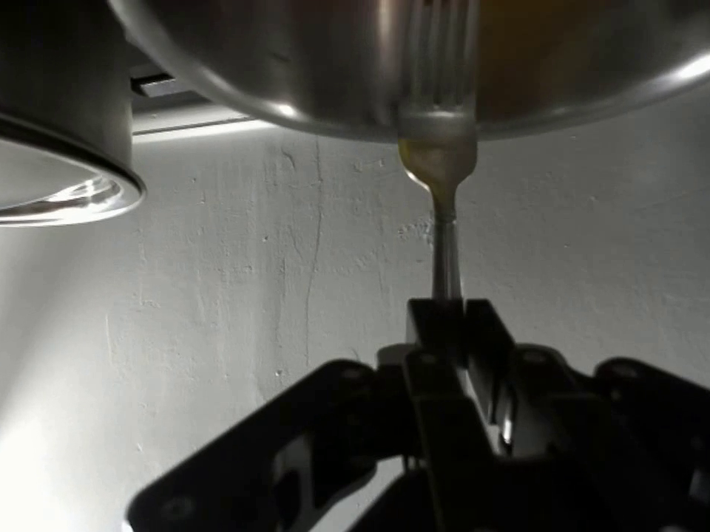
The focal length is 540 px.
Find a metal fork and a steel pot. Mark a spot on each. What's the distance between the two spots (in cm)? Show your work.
Metal fork: pixel (437, 142), depth ≈ 17.6 cm
Steel pot: pixel (4, 83), depth ≈ 13.2 cm
Difference in the image plane ≈ 11.2 cm
Depth difference = 17.6 − 13.2 = 4.4 cm
Total distance = √(difference in the image plane² + depth difference²) = √(11.2² + 4.4²) = 12.0 cm
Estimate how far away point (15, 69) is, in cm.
13.6
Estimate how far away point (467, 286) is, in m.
0.387
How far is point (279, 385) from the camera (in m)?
0.428
